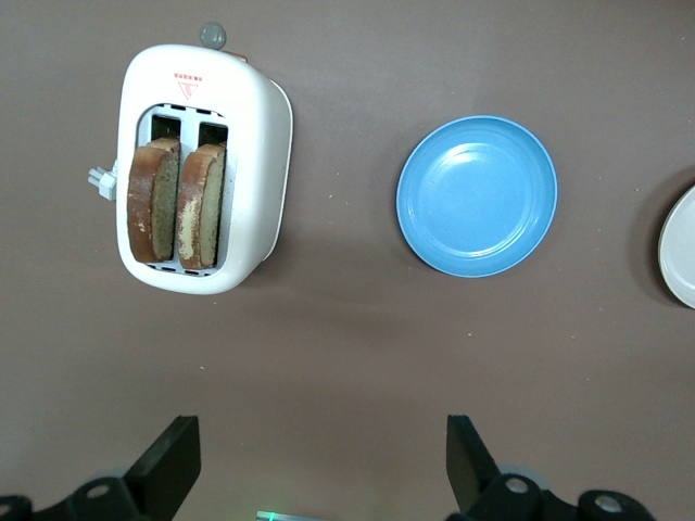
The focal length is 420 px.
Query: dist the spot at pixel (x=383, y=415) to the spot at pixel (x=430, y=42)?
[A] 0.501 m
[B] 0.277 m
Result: [A] 0.501 m
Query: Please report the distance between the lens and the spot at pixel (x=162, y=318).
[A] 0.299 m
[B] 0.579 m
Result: [B] 0.579 m
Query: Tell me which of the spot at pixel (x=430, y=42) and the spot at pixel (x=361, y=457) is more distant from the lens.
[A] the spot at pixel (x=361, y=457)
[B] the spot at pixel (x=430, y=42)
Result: [A] the spot at pixel (x=361, y=457)
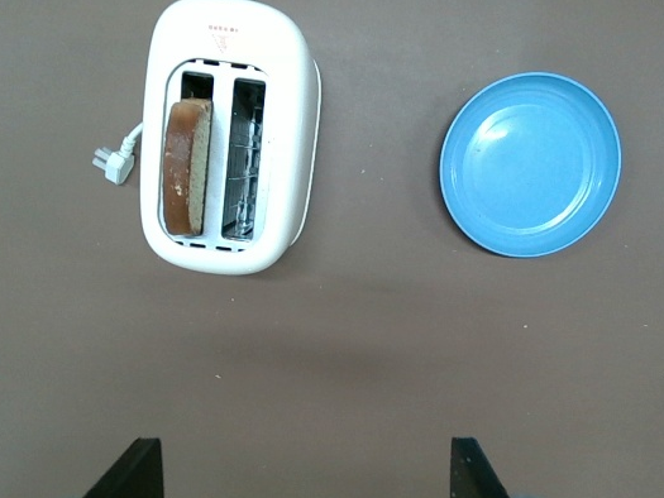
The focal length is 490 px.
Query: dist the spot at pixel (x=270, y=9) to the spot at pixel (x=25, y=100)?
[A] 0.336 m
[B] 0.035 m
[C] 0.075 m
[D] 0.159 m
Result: [A] 0.336 m
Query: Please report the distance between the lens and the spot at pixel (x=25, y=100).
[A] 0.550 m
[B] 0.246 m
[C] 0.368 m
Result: [A] 0.550 m
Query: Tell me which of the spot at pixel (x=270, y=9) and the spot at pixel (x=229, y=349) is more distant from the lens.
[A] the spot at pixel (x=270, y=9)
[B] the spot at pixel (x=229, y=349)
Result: [B] the spot at pixel (x=229, y=349)
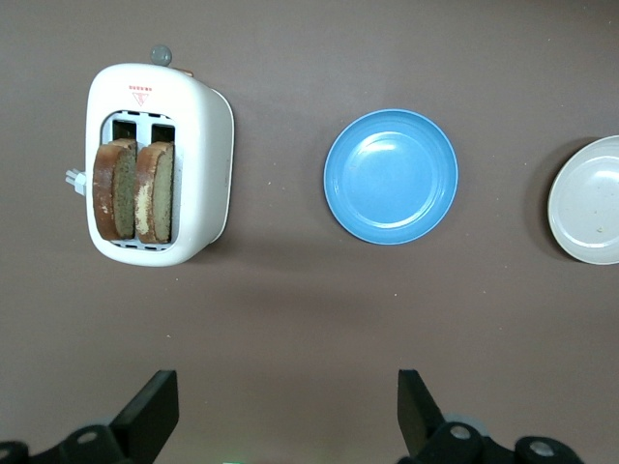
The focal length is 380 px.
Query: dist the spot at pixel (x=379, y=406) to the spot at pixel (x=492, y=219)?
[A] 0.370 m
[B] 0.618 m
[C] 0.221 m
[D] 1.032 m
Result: [A] 0.370 m
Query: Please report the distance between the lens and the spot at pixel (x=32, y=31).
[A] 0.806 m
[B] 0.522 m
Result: [B] 0.522 m
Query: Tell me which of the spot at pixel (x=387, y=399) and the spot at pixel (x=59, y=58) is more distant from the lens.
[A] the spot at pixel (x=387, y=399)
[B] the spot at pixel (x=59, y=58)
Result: [A] the spot at pixel (x=387, y=399)
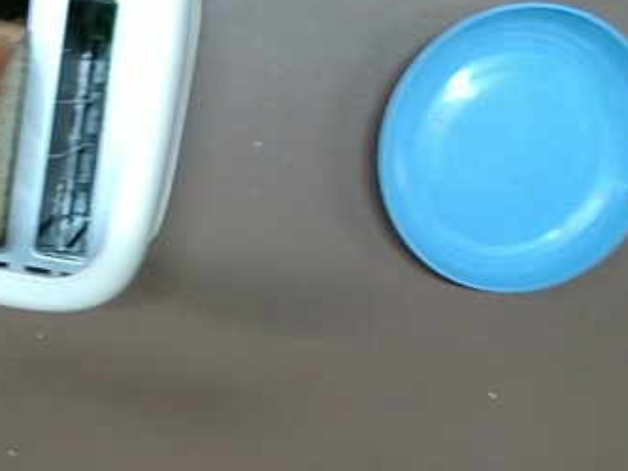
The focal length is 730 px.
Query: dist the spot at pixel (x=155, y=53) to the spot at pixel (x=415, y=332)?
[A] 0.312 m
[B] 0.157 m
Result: [A] 0.312 m
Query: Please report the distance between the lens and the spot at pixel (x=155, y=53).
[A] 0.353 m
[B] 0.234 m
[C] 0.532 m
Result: [A] 0.353 m
